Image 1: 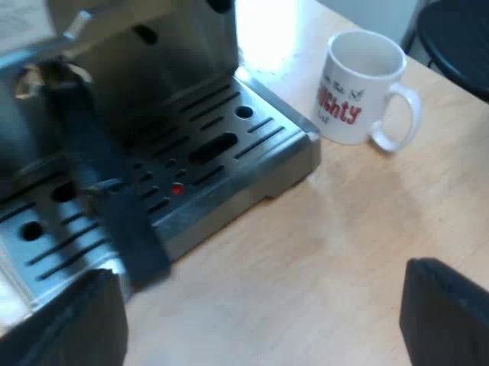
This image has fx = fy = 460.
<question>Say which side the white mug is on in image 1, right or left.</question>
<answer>Right</answer>
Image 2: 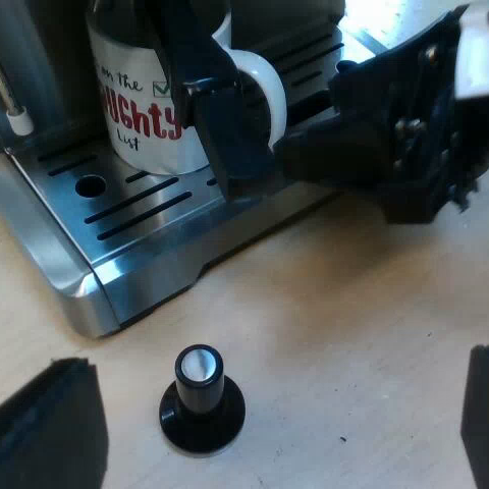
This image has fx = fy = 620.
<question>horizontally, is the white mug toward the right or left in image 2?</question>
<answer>Left</answer>
